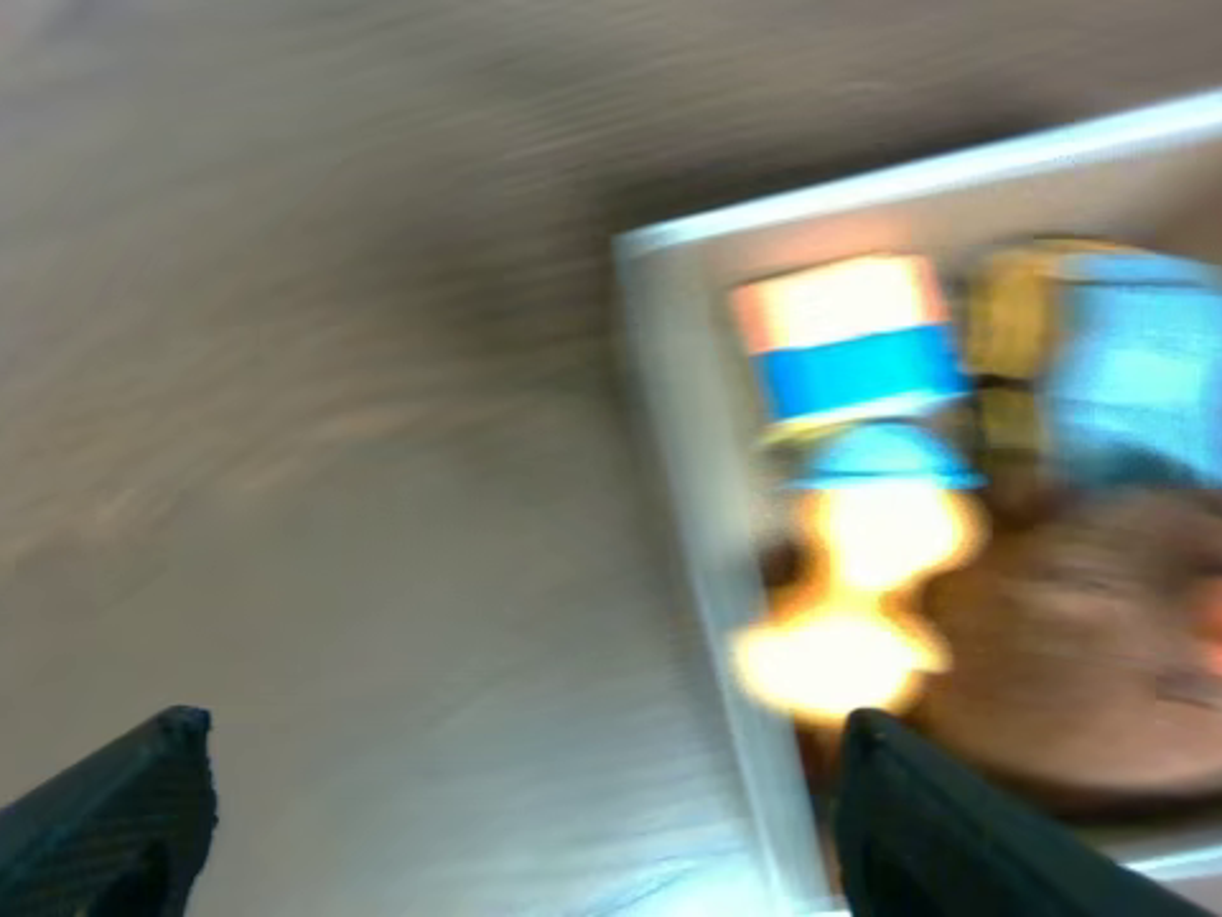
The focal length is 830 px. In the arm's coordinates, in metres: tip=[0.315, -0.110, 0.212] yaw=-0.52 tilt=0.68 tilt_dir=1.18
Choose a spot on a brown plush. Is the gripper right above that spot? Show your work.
Brown plush: at (1078, 701)
Where the gripper would land: (563, 677)
Error right in the image ≈ 0.134 m
Error up in the image ≈ -0.001 m
Image right, in the arm's axes = (cos(yaw), sin(yaw)) = (cos(-0.52), sin(-0.52)) = (0.868, -0.497)
Image up, in the arm's axes = (-sin(yaw), cos(yaw)) = (0.497, 0.868)
Move = error right * image right + error up * image up = 0.134 * (0.868, -0.497) + (-0.001) * (0.497, 0.868) = (0.116, -0.067) m
Target = tip + move = (0.315, -0.110) + (0.116, -0.067) = (0.431, -0.177) m
Length of the move = sqrt(0.116^2 + (-0.067)^2) = 0.134 m
Lined up (within 0.02 m)? 0.134 >= 0.02, so no
